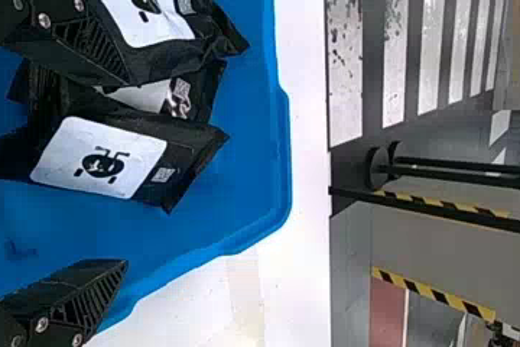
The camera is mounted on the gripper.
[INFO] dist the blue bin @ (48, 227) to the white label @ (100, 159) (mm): 69
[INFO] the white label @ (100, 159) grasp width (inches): 2.5
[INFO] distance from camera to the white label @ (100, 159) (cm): 18.7
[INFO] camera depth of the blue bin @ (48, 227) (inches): 8.3
